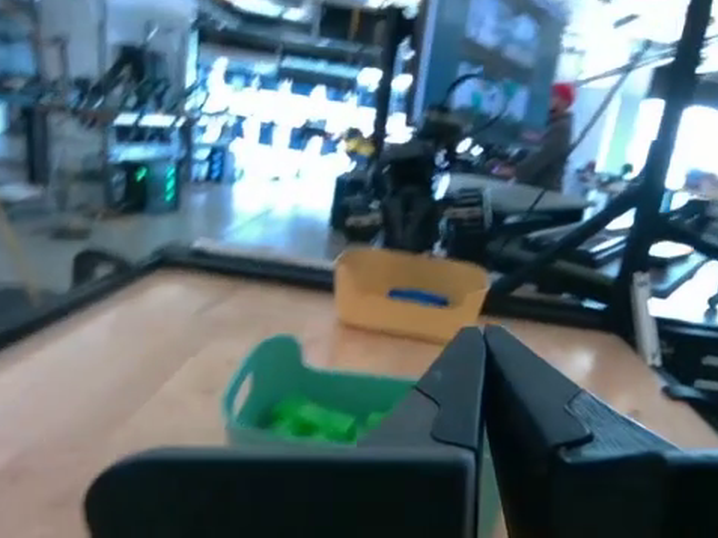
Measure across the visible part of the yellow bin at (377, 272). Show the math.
True span ≈ 18.8 cm
Edges: (335, 283), (481, 307)
Span in pixels = √((481 - 335)² + (307 - 283)²) = 148 px
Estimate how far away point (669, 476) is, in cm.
3.4
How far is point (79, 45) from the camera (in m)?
3.803
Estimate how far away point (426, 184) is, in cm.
60.1
